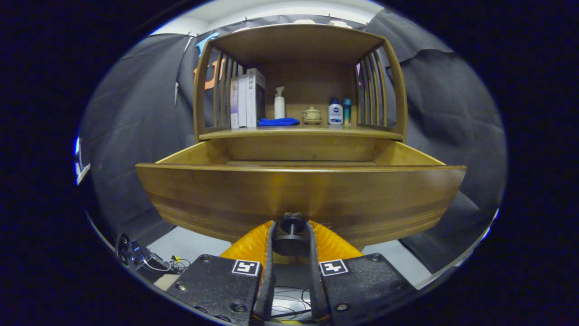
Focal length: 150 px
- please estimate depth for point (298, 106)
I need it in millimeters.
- 603 mm
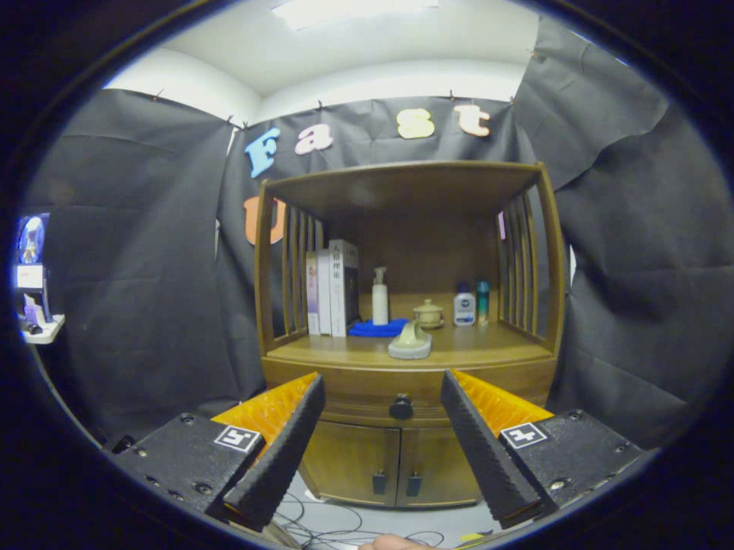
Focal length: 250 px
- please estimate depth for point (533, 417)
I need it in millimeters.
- 70 mm
